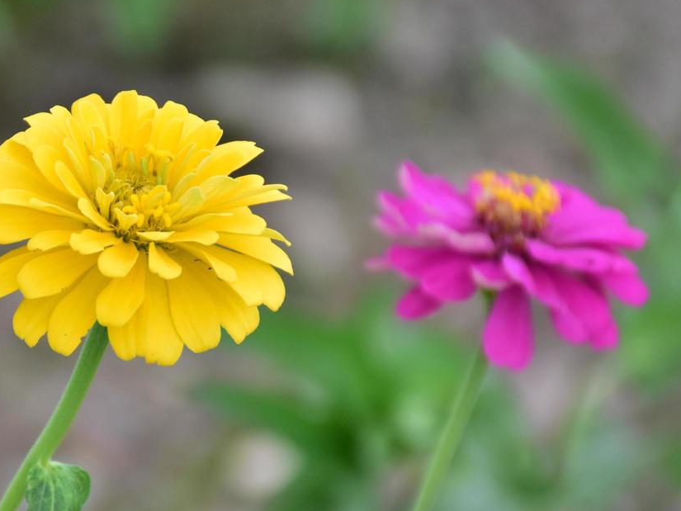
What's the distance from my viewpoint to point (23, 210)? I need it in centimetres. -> 32.1 cm
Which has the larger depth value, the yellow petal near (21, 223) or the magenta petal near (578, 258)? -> the magenta petal
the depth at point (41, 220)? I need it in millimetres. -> 321 mm
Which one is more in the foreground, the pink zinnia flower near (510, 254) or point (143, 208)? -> point (143, 208)
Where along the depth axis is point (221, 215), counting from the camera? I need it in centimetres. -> 32.3 cm
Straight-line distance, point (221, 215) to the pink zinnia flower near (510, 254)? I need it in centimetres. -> 7.9 cm
